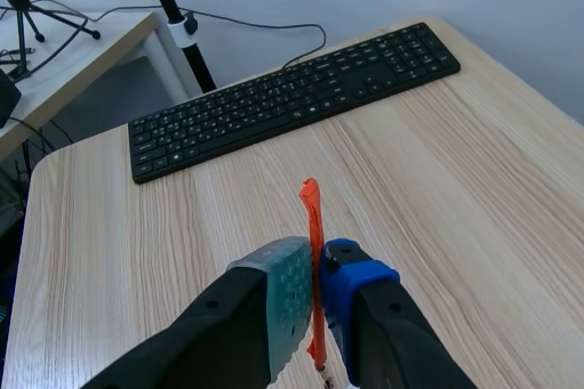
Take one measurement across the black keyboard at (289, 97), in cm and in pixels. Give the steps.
Real size ~ 42.1 cm
Opposite edges: (129, 154), (443, 44)
Size in the image = sqrt((443 - 129)**2 + (154 - 44)**2) = 333 px
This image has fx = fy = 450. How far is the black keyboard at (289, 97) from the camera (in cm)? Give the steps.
Distance from the camera = focal length * real size / size in the image = 450 * 42.1 / 333 = 56.9 cm
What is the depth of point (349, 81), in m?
0.564
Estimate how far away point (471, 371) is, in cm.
32.6
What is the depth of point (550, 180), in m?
0.426
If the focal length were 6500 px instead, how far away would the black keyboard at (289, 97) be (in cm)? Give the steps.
Distance from the camera = focal length * real size / size in the image = 6500 * 42.1 / 333 = 821.8 cm
